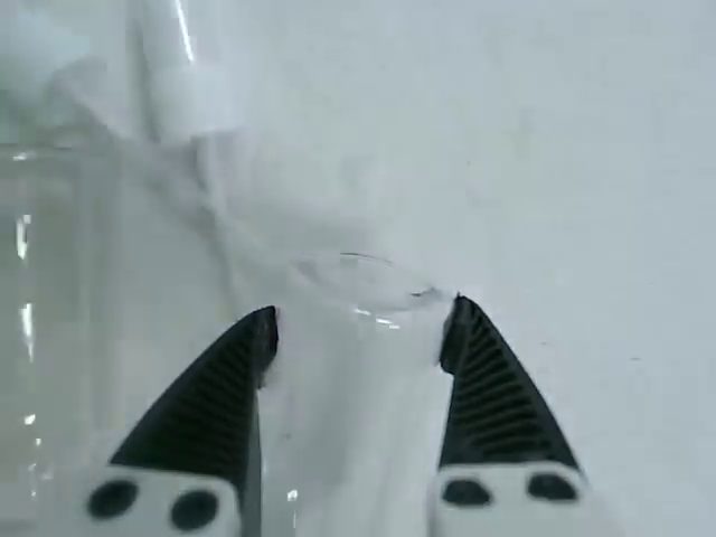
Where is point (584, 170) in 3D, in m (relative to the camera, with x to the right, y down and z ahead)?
(0.069, -0.032, 0.163)

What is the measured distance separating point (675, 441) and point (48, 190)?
21.8 cm

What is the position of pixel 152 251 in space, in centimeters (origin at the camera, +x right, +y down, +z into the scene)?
(-6.7, -0.6, 15.7)

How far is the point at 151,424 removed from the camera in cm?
8.3

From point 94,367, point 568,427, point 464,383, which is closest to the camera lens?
point 464,383

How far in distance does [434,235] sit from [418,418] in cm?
5.7

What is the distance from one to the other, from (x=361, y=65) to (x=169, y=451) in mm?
121

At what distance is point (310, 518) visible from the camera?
0.156 metres

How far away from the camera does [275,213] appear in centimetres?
15.6

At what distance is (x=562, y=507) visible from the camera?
0.224 ft

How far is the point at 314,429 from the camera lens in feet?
0.497

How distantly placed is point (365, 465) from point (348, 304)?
0.161 feet

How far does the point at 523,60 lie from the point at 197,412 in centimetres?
13.7

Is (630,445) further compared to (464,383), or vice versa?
(630,445)

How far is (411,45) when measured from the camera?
154 millimetres

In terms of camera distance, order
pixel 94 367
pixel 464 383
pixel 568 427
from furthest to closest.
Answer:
pixel 568 427 → pixel 94 367 → pixel 464 383

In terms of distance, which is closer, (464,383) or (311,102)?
(464,383)

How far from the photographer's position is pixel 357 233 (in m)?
0.160

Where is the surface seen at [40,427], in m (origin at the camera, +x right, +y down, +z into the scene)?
(-0.093, 0.045, 0.143)

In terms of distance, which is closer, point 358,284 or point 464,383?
point 464,383

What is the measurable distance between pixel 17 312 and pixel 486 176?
0.145 metres

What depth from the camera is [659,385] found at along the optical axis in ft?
0.576

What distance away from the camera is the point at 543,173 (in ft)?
0.531
